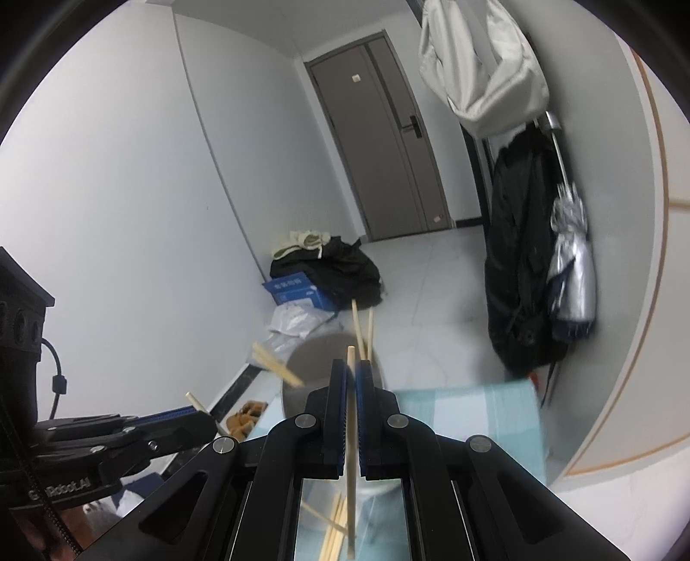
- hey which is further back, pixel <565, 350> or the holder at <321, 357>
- Pixel <565, 350>
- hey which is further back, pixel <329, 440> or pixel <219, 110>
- Pixel <219, 110>
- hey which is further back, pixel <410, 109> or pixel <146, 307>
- Pixel <410, 109>
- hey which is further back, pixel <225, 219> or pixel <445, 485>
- Pixel <225, 219>
